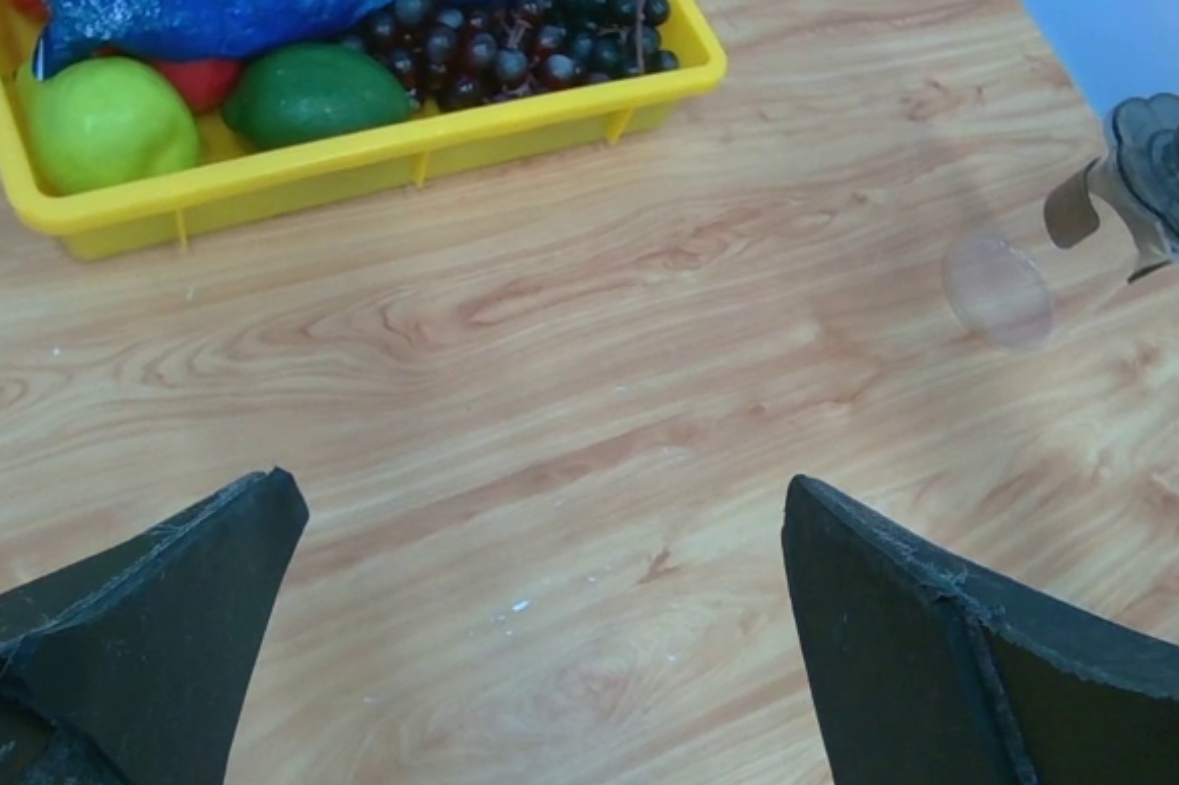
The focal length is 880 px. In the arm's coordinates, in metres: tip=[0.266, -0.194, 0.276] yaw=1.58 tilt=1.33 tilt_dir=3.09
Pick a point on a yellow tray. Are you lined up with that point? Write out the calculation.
Yellow tray: pixel (247, 186)
Going straight down, the gripper lands at: (379, 676)
Gap right in the image ≈ -0.082 m
Gap up in the image ≈ 0.199 m
Image right, in the arm's axes = (cos(yaw), sin(yaw)) = (cos(1.58), sin(1.58)) = (-0.009, 1.000)
Image up, in the arm's axes = (-sin(yaw), cos(yaw)) = (-1.000, -0.009)
Move = gap right * image right + gap up * image up = -0.082 * (-0.009, 1.000) + 0.199 * (-1.000, -0.009) = (-0.198, -0.084) m
Goal = tip + move = (0.266, -0.194) + (-0.198, -0.084) = (0.068, -0.278) m
Length of the move = sqrt((-0.198)^2 + (-0.084)^2) = 0.215 m
Lined up (within 0.02 m)? 0.215 >= 0.02, so no
